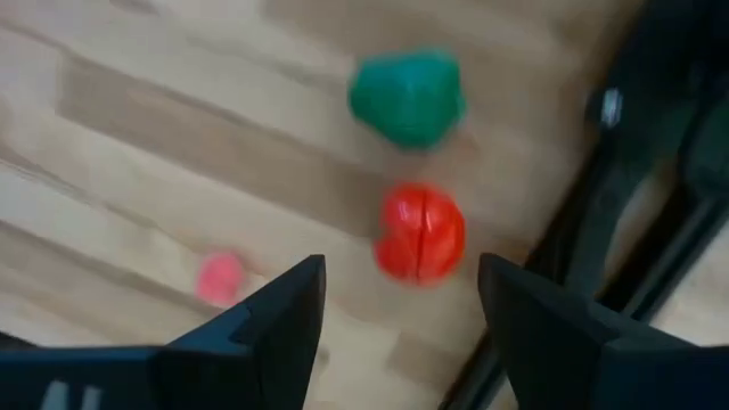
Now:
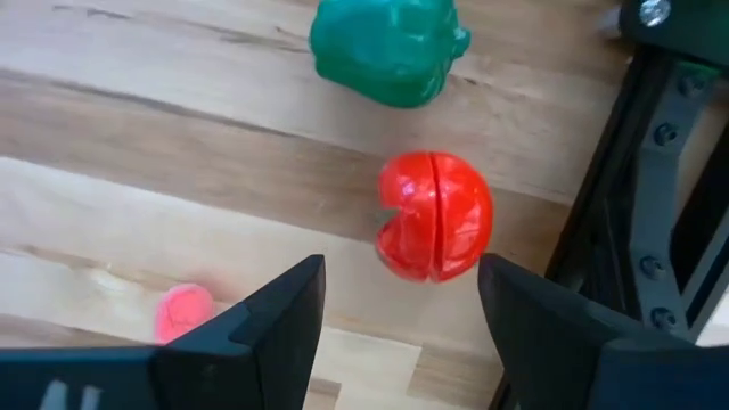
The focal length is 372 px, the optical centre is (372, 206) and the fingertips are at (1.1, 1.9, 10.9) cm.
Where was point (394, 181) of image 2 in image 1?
[394, 205]
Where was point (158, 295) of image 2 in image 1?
[201, 258]
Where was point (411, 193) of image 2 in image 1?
[406, 217]
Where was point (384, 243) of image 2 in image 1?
[379, 250]
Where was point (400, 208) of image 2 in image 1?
[395, 226]
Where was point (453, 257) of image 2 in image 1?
[428, 270]
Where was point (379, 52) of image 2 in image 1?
[397, 115]
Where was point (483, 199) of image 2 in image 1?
[458, 233]
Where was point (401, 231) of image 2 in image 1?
[393, 244]
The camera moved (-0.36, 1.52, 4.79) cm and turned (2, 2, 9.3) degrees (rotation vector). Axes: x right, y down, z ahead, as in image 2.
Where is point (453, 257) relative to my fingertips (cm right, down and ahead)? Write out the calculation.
In image 1: (428, 270)
Lens distortion: small
With the camera's turn undone = (428, 270) rotated by (-2, -2, -9.3) degrees = (426, 274)
Disparity in x = 426 - 453 = -27 px
Pixels from centre = 426 - 372 = 54 px
Depth = (focal length * move right - pixels from centre * move ahead) / disparity = (372 * (-0.36) - 54 * 4.79) / (-27) = (-133.92 - 258.66) / (-27) = -392.58 / (-27) = 14.5 cm
Right of the camera = (x - centre x) * depth / focal length = (453 - 372) * 14.5 / 372 = 3.2 cm
Down from the camera = (y - centre y) * depth / focal length = (257 - 206) * 14.5 / 372 = 2.0 cm
From the fingertips = (right, down, depth) - fingertips = (3.2, 2.0, 14.5) - (1.1, 1.9, 10.9) = (2.1, 0.1, 3.6) cm
Between the fingers? no
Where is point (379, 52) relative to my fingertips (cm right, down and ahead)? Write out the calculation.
In image 1: (397, 115)
Lens distortion: small
With the camera's turn undone = (397, 115) rotated by (-2, -2, -9.3) degrees = (370, 127)
Disparity in y = 127 - 52 = 75 px
Pixels from centre = 127 - 206 = -79 px
Depth = (focal length * move down - pixels from centre * move ahead) / disparity = (372 * 1.52 - (-79) * 4.79) / 75 = (565.44 - (-378.41)) / 75 = 943.85 / 75 = 12.6 cm
Right of the camera = (x - centre x) * depth / focal length = (379 - 372) * 12.6 / 372 = 0.2 cm
Down from the camera = (y - centre y) * depth / focal length = (52 - 206) * 12.6 / 372 = -5.2 cm
From the fingertips = (right, down, depth) - fingertips = (0.2, -5.2, 12.6) - (1.1, 1.9, 10.9) = (-0.9, -7.1, 1.7) cm
Between the fingers? no
